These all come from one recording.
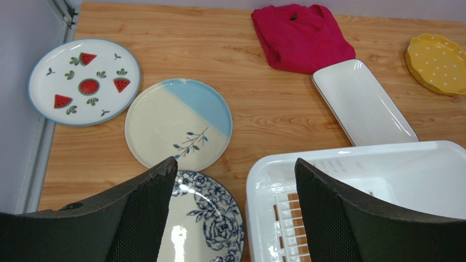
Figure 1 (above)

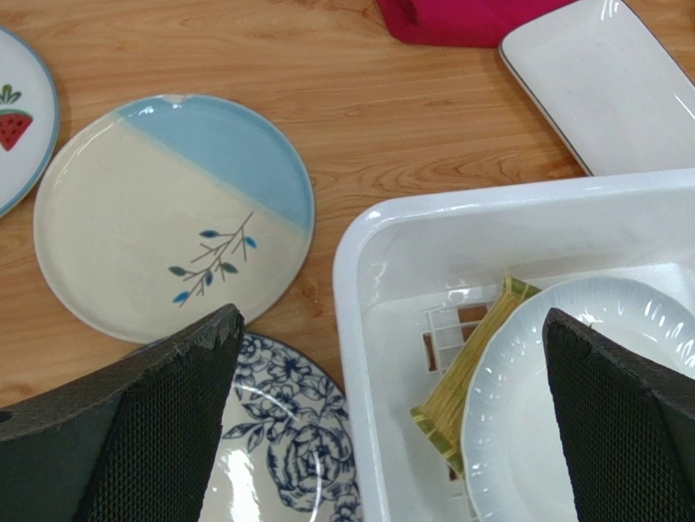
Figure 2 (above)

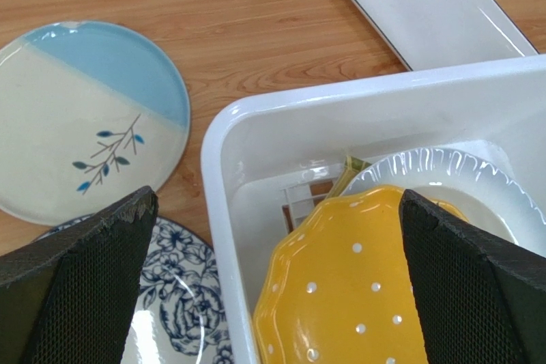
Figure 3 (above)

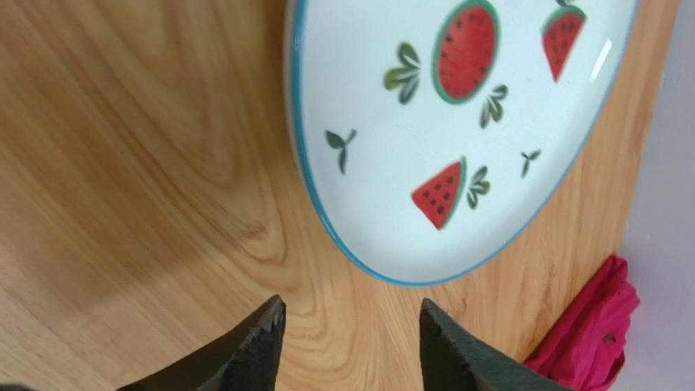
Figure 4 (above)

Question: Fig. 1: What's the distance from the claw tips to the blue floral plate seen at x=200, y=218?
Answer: 0.298 meters

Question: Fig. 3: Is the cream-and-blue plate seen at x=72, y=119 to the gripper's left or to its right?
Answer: left

